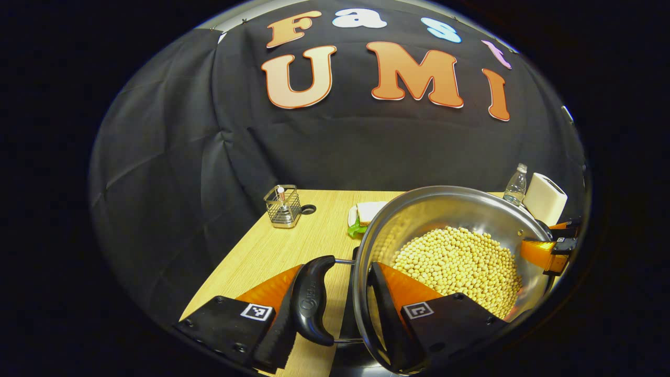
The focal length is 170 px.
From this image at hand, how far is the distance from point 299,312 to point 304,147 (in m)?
0.663

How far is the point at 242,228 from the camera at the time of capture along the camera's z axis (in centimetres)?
69.6

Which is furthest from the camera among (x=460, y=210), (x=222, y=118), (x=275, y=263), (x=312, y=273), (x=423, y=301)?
(x=222, y=118)

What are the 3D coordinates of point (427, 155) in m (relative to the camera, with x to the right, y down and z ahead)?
(0.364, -0.156, 0.570)

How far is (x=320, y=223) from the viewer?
0.464 meters

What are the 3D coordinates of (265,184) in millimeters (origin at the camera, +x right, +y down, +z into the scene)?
(-334, -32, 761)

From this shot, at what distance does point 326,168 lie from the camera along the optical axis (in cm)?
69.8

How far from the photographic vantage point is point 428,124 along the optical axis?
511 millimetres

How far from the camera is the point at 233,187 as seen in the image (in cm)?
66.2

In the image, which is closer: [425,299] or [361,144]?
[425,299]

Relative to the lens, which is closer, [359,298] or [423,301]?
[423,301]

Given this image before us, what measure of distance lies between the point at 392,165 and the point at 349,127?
0.773 feet

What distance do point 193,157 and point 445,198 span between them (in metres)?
0.791

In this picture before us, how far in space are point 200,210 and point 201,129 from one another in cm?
38.6

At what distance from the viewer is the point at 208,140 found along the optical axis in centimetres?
53.8

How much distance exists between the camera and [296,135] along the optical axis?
63.6 centimetres

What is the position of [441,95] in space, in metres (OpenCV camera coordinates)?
(0.394, -0.399, 0.425)

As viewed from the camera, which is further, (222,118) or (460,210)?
(222,118)

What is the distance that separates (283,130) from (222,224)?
538mm

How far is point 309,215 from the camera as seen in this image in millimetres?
499

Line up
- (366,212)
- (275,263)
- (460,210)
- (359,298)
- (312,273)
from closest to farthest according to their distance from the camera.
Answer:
(359,298) < (312,273) < (460,210) < (275,263) < (366,212)

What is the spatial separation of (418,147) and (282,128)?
1.793 ft

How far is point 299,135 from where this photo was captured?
2.084 feet
